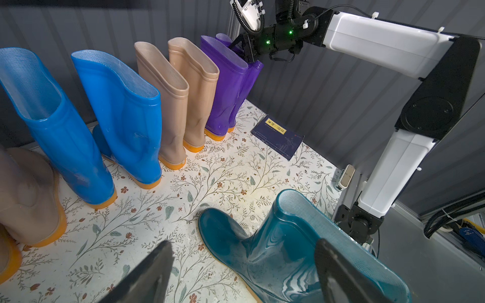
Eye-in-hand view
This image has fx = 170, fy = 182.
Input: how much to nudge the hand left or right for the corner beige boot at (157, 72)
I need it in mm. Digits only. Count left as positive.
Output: 155
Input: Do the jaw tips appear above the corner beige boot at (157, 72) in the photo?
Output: no
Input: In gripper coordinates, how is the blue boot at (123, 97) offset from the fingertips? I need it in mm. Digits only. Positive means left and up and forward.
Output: 196, 35, 226
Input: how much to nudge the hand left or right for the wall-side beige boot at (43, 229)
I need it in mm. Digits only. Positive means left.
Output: 353
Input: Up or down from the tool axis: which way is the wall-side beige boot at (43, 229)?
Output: down
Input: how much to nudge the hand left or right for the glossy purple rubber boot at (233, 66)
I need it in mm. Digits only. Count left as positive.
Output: 22
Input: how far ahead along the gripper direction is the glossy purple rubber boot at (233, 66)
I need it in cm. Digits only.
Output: 39.6
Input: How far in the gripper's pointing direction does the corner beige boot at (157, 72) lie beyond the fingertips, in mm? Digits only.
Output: 275
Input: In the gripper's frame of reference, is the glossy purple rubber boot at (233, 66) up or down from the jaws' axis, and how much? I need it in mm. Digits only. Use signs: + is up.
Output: 73
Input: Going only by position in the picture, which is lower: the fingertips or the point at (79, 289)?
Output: the point at (79, 289)
